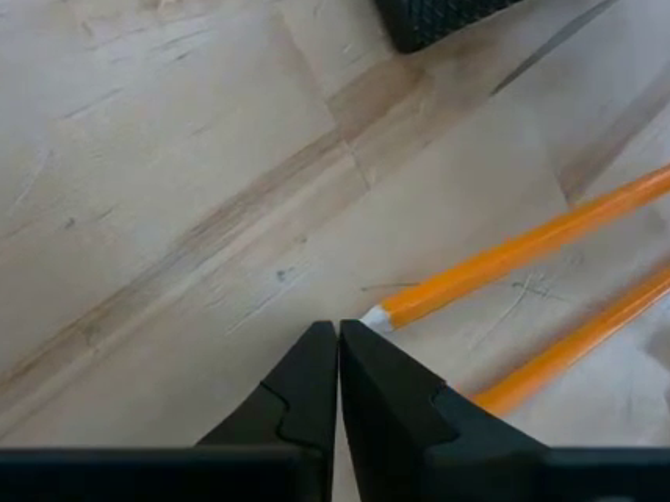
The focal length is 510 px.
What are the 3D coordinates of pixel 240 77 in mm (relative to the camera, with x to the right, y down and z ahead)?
(-19, -35, 100)

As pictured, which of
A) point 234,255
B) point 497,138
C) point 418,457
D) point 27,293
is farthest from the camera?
point 497,138

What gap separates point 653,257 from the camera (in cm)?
19.0

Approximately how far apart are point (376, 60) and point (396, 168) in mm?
25

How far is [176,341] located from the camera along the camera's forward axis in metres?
0.093

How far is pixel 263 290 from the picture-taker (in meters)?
0.103

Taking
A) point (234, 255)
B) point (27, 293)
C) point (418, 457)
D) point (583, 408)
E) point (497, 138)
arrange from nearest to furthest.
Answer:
point (418, 457), point (27, 293), point (234, 255), point (497, 138), point (583, 408)

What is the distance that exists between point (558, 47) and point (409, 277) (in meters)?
0.090

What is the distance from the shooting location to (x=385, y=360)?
0.280 ft

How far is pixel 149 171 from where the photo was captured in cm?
9.0

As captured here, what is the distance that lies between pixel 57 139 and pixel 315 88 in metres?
0.054

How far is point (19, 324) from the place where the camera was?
78 mm

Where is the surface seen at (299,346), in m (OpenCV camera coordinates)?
(-0.007, 0.017, 0.091)

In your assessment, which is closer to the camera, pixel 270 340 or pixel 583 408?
pixel 270 340

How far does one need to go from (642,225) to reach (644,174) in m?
0.018

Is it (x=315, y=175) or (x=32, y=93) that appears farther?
(x=315, y=175)

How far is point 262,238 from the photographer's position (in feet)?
0.338

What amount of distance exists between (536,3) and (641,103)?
0.200 feet

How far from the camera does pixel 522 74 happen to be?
0.149 meters

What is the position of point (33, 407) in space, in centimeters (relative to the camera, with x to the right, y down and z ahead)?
(-5.0, 2.6, 7.9)

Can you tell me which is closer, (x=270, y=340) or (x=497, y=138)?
(x=270, y=340)

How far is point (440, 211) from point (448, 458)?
3.31 inches

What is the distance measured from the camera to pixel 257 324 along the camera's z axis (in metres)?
0.102
